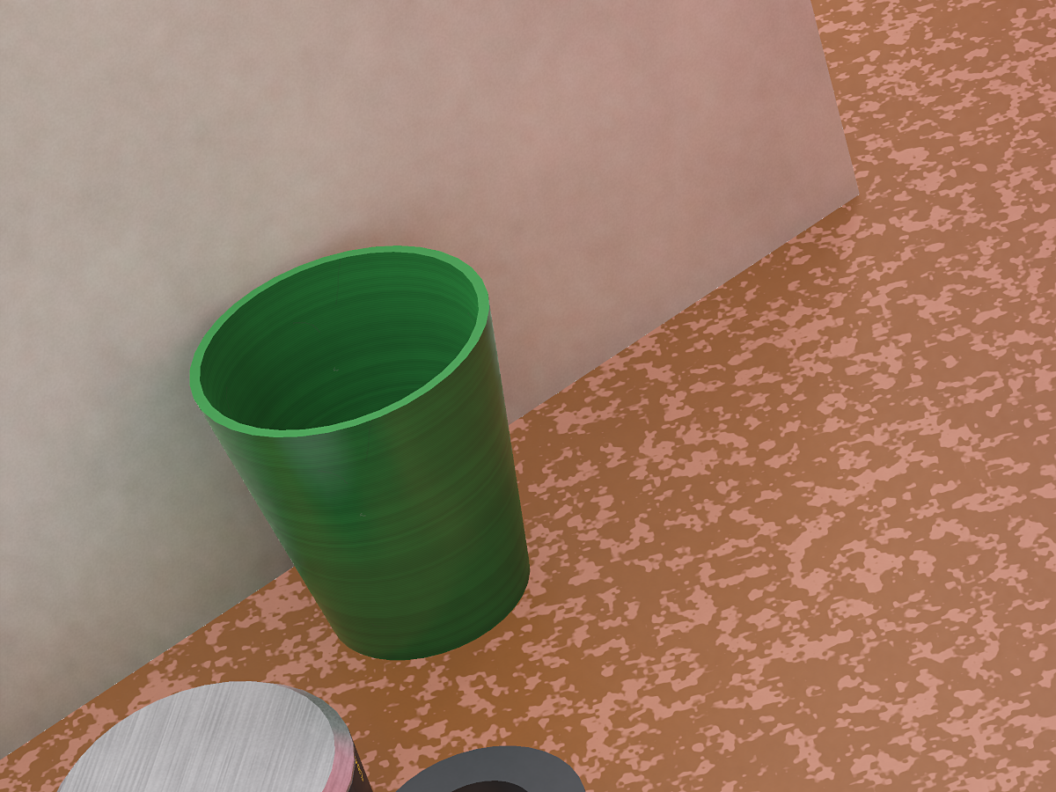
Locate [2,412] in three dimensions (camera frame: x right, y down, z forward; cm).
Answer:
(-14.4, 0.4, 100.7)

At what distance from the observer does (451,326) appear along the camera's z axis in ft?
3.401

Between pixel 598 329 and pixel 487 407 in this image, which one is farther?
pixel 598 329

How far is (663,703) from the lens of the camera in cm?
99.3

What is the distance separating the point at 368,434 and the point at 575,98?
157 mm

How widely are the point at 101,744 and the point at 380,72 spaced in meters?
0.206

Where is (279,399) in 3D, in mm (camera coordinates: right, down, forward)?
(-71, 1, 1047)

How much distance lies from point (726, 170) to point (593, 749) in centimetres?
22.2

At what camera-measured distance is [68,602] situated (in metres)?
1.043

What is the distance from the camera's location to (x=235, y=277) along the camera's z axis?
1036mm

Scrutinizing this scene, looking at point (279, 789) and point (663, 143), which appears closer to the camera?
point (279, 789)

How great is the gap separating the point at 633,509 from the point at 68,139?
200mm

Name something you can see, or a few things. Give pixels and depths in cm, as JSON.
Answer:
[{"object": "cup", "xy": [392, 478], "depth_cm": 98.8}]

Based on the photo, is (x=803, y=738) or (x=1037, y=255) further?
(x=1037, y=255)

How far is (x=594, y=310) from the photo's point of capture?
111.8 centimetres

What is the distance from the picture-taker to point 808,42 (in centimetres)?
112.9

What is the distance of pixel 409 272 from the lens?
1036 millimetres

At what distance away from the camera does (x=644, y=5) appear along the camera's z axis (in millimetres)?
1086
